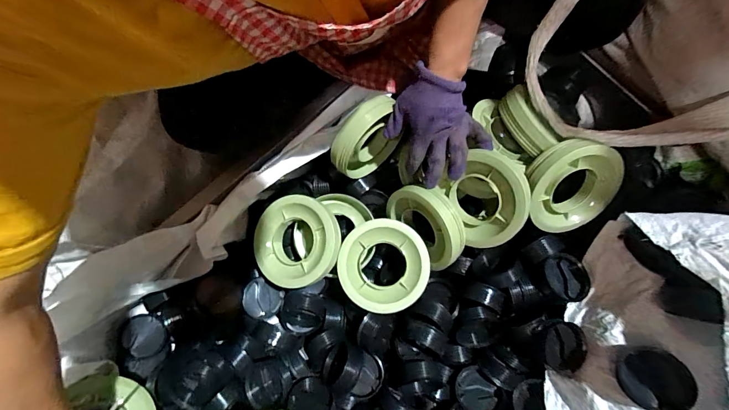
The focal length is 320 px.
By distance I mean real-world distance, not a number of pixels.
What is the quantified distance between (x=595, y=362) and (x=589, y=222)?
19.0 cm

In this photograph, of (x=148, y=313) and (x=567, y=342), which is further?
(x=148, y=313)

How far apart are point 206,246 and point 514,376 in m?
0.491

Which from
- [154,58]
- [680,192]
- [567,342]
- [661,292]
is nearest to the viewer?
[154,58]

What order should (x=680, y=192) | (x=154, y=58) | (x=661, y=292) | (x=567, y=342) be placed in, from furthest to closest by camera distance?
(x=680, y=192), (x=567, y=342), (x=661, y=292), (x=154, y=58)

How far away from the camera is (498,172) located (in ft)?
1.384

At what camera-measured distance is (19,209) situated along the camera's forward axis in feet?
0.637

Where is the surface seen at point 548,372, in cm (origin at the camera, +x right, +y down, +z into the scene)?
(26.8, 24.4, 47.2)

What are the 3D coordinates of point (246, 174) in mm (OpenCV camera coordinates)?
(-167, -43, 458)

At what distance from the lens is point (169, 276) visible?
0.481 metres

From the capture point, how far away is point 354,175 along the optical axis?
0.562 m

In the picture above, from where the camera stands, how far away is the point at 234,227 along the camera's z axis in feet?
1.699

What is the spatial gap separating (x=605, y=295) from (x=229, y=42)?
0.552 m

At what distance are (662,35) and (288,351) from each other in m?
0.709

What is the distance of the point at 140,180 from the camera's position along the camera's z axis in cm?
47.5

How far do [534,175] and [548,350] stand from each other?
24.3cm

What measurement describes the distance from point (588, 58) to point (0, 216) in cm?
69.8

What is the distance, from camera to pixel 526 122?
44.9 cm

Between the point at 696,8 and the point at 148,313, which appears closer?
the point at 696,8

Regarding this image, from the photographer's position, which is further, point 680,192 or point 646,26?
point 680,192

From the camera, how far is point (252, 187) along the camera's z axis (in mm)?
457

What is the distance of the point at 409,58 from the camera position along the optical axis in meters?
0.496

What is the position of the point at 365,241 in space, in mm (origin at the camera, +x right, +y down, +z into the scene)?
(1, 55, 486)
